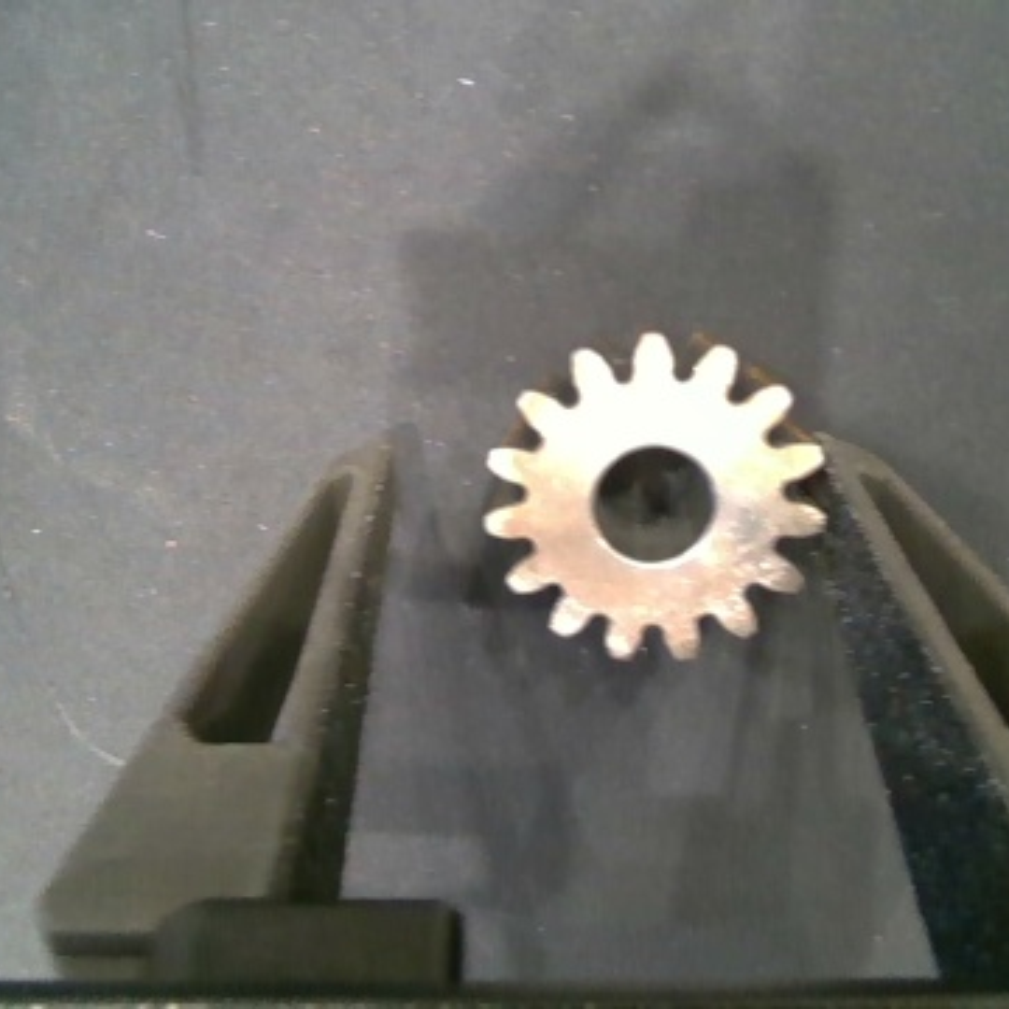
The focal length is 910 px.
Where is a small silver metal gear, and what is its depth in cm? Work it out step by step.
Location: (654, 416)
Opposite edges: (655, 334), (655, 626)
Apparent span = 626 − 334 = 292 px
True span ≈ 3.7 cm
Distance = focal length × true span / apparent span = 910 × 3.7 / 292 = 11.5 cm
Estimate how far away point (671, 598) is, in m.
0.117
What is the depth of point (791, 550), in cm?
13.4
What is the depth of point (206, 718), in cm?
8.2
